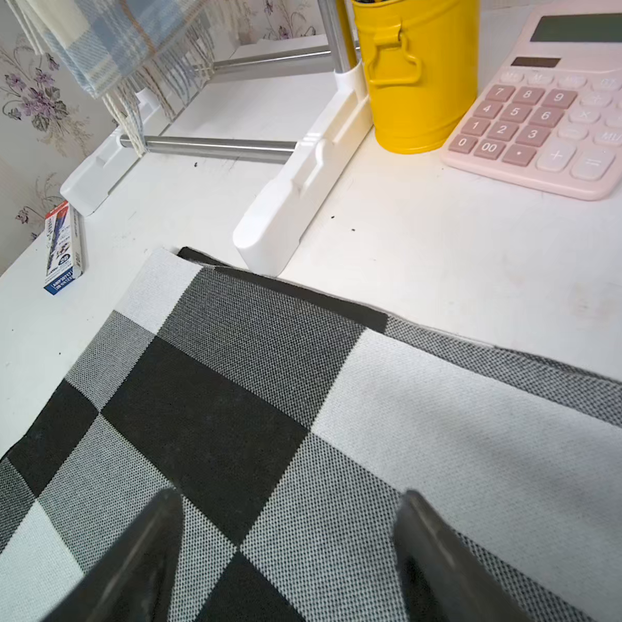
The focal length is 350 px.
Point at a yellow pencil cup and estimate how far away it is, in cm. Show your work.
Pixel: (420, 81)
Edge pixels: (365, 77), (477, 77)
Size in the image = 477 - 365 = 112 px
True size ≈ 8.8 cm
Distance = focal length * true size / size in the image = 350 * 8.8 / 112 = 27.5 cm
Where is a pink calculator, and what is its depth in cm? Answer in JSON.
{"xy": [577, 108], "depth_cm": 24.6}
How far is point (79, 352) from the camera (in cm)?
36.4
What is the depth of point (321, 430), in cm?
21.7
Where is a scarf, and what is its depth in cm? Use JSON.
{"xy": [265, 420], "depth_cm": 23.5}
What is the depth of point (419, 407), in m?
0.202
